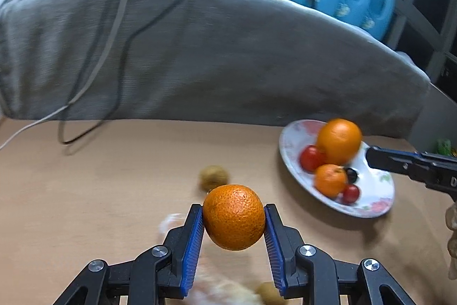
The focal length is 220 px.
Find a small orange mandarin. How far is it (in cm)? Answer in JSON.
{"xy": [233, 216], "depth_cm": 9.9}
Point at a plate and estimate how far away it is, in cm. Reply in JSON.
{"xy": [378, 195], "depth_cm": 24.0}
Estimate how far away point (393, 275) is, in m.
0.17
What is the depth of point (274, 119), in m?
0.33
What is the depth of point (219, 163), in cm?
25.4
